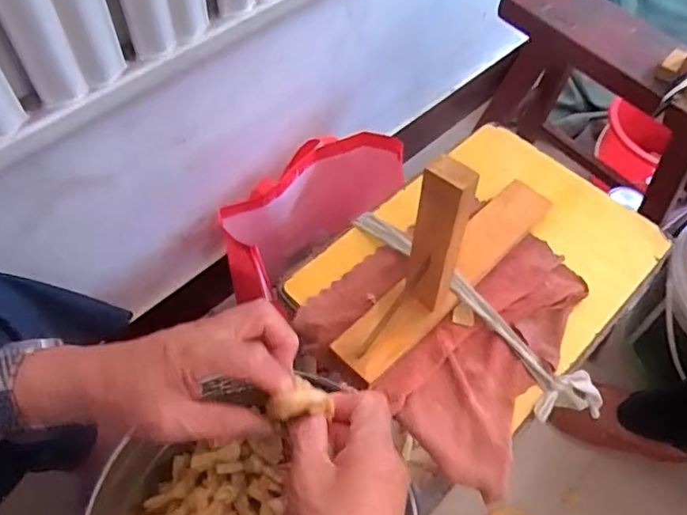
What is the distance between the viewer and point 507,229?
1.754 ft

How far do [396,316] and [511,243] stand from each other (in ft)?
0.461

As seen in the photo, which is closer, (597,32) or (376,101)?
(597,32)

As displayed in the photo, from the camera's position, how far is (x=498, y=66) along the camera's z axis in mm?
1171

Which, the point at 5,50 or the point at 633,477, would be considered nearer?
the point at 5,50

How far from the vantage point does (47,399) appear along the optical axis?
355 mm

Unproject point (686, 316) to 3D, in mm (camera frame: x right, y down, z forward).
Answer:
(459, 78, 771)

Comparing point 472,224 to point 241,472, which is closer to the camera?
point 472,224

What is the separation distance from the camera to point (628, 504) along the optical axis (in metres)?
0.951

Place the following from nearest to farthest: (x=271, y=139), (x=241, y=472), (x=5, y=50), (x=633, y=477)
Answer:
1. (x=5, y=50)
2. (x=241, y=472)
3. (x=271, y=139)
4. (x=633, y=477)

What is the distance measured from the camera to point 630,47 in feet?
2.598

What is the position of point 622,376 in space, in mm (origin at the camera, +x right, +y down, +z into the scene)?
(455, 193, 943)

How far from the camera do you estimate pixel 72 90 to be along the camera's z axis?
1.666 feet

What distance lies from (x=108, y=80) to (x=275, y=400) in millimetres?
348

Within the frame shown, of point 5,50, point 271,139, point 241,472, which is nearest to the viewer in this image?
point 5,50

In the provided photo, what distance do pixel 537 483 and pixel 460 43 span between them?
79.6cm

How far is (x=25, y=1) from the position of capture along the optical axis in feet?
1.432

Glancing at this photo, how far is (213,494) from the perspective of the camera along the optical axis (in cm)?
60.8

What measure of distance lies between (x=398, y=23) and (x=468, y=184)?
23.65 inches

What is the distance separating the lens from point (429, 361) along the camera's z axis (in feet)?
1.567

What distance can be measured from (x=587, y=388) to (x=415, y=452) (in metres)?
0.422

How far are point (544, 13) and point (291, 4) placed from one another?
0.392 m

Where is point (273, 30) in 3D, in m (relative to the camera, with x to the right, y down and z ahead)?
(-0.080, -0.259, 0.652)
